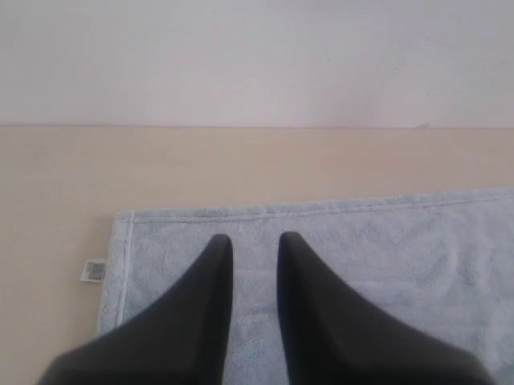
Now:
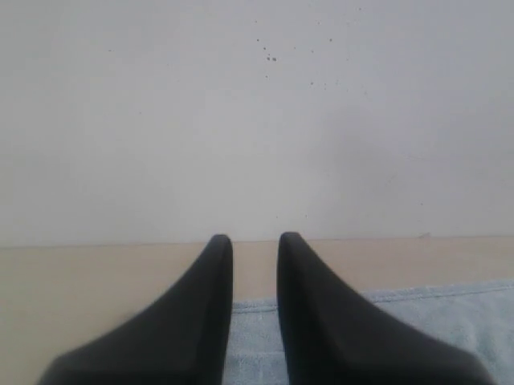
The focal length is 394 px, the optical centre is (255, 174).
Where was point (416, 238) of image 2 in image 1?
[413, 129]
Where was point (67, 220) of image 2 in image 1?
[20, 98]
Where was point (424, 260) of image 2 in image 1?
[418, 159]
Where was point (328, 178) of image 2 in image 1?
[328, 62]
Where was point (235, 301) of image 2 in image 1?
[216, 209]
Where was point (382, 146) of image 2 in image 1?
[398, 25]
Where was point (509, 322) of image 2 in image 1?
[494, 240]
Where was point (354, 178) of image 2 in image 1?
[357, 63]
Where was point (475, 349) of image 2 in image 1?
[455, 271]
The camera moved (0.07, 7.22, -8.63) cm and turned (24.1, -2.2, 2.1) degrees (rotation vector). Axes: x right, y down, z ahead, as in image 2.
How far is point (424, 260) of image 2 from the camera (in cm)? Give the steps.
Match in image 1: (418, 159)
Lens distortion: small
Corrected for the turn = (418, 159) rotated by (-24.1, 2.2, -2.1) degrees = (452, 327)
Parallax in y = 327 - 260 = 67 px
Pixels from centre = 327 - 174 = 153 px
Depth = (focal length * move down - pixels from centre * move ahead) / parallax = (394 * 7.22 - 153 * (-8.63)) / 67 = (2844.68 - (-1320.39)) / 67 = 4165.07 / 67 = 62.2 cm
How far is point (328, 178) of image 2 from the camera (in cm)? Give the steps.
Match in image 1: (328, 62)
Lens distortion: small
Corrected for the turn = (328, 62) rotated by (-24.1, 2.2, -2.1) degrees = (341, 228)
Parallax in y = 228 - 178 = 50 px
Pixels from centre = 228 - 174 = 54 px
Depth = (focal length * move down - pixels from centre * move ahead) / parallax = (394 * 7.22 - 54 * (-8.63)) / 50 = (2844.68 - (-466.02)) / 50 = 3310.7 / 50 = 66.2 cm
